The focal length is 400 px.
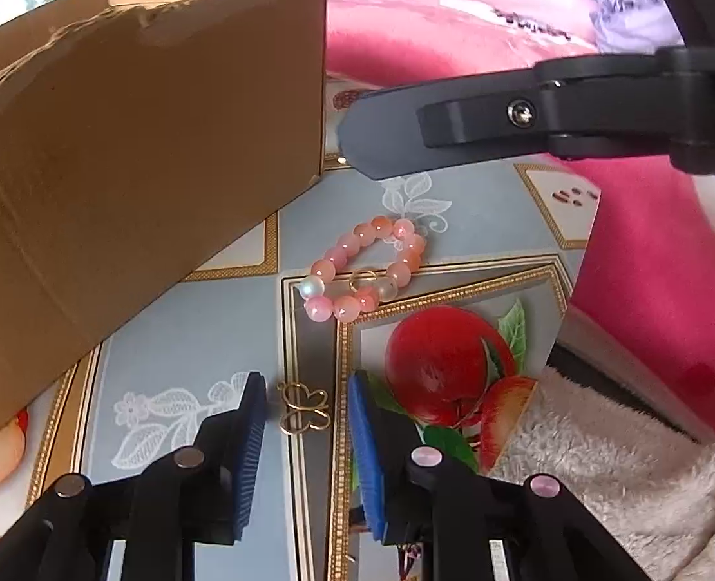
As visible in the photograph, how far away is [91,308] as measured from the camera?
0.12m

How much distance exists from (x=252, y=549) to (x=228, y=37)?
0.16 metres

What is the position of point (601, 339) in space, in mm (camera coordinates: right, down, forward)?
(241, 48, 333)

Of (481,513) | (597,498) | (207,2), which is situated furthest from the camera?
(597,498)

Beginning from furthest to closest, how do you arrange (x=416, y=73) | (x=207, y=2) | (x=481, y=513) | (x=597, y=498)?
1. (x=416, y=73)
2. (x=597, y=498)
3. (x=207, y=2)
4. (x=481, y=513)

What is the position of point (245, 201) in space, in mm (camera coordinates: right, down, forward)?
(-47, -38, 162)

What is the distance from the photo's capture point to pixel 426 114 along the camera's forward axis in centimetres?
7.3

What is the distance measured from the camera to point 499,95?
0.211ft

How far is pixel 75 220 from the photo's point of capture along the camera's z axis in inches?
3.79

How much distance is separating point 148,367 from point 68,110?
0.09m

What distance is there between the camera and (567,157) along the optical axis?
66 millimetres

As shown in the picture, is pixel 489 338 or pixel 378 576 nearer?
pixel 378 576

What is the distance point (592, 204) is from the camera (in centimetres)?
20.6

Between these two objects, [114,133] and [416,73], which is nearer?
[114,133]

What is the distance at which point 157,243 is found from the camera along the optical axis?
13.2 cm

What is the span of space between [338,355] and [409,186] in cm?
10.6

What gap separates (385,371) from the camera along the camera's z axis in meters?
0.14

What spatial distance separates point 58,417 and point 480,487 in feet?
0.46

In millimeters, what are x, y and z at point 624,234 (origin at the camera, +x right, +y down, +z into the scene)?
(224, -45, 272)

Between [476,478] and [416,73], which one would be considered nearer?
[476,478]

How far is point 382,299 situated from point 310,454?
6.4cm

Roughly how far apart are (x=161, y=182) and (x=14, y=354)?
3.19 inches

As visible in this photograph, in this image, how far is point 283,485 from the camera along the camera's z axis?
109mm
